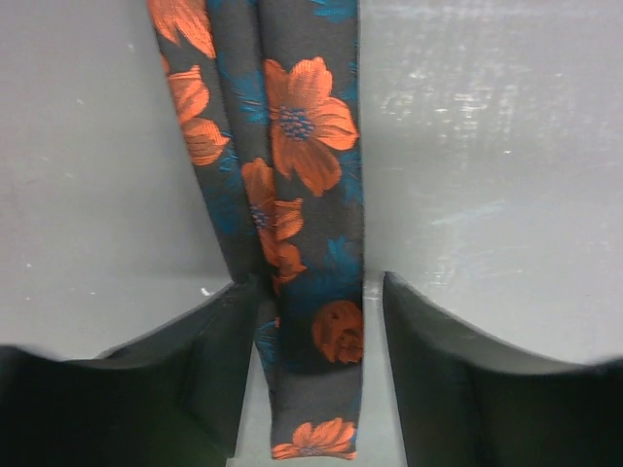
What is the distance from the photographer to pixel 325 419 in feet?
0.490

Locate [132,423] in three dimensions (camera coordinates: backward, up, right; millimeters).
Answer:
(-57, -29, -28)

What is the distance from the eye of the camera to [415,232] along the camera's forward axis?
0.497ft

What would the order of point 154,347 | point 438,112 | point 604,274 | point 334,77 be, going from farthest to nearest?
point 604,274 > point 438,112 > point 334,77 > point 154,347

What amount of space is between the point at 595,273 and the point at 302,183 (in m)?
0.127

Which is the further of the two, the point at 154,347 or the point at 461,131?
the point at 461,131

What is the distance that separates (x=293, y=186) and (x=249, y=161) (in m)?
0.018

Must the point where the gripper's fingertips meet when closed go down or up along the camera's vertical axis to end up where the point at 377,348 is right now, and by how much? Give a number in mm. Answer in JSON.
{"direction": "down", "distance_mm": 33}

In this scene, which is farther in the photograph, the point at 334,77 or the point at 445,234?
the point at 445,234

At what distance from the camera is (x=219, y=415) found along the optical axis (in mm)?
96

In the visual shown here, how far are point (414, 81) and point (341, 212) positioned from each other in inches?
2.06

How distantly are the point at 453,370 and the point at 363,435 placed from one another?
0.489ft

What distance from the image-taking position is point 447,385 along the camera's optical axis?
72 millimetres

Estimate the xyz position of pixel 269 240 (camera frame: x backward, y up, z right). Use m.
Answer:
(-0.137, -0.002, -0.017)

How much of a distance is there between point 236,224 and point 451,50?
95mm

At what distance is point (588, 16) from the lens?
120 millimetres

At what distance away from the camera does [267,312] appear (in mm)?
148

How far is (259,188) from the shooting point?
131 millimetres

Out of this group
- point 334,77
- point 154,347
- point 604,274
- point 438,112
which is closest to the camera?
point 154,347

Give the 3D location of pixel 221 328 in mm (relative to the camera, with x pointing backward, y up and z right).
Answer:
(-97, -24, -24)

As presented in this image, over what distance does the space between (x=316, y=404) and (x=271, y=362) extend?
2.4 cm

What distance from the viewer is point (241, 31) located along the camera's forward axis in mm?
116

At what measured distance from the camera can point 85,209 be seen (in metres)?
0.156

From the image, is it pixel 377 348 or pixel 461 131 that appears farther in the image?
pixel 377 348

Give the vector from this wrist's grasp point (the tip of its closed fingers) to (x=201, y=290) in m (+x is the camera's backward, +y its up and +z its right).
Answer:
(-0.018, -0.006, -0.052)

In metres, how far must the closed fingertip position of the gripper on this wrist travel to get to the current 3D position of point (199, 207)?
0.057

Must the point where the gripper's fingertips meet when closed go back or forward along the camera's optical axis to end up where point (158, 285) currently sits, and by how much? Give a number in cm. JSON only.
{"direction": "forward", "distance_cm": 1.9}
